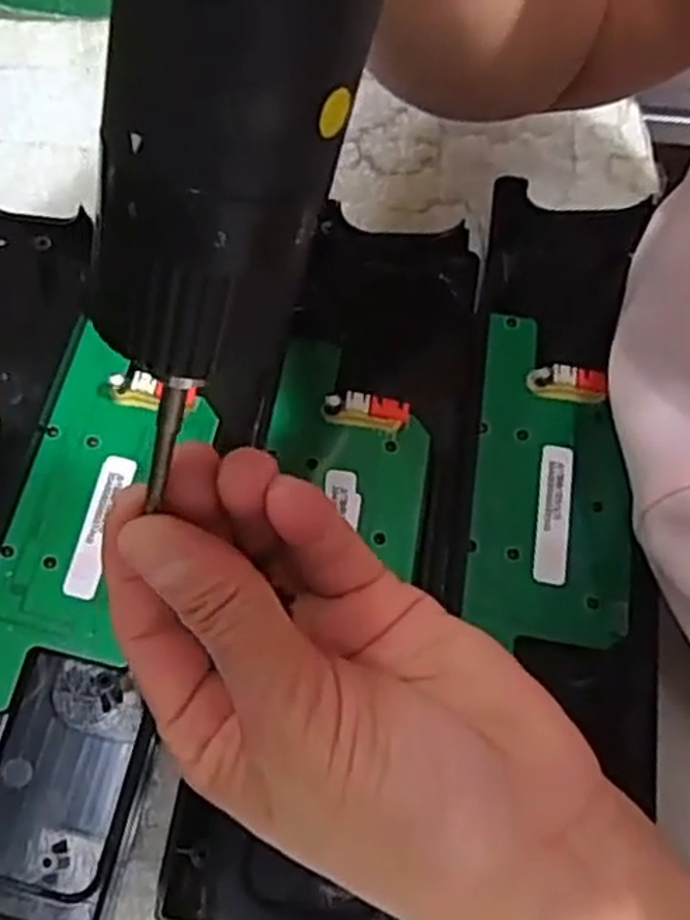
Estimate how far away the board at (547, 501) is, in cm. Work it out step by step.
Edges: (534, 320), (506, 649)
Real span ≈ 11.1 cm
Span in pixels = √((534 − 506)² + (649 − 320)²) = 330 px
Focal length ≈ 860 px
Distance from the camera = focal length × real span ÷ span in pixels = 860 × 11.1 ÷ 330 = 28.9 cm
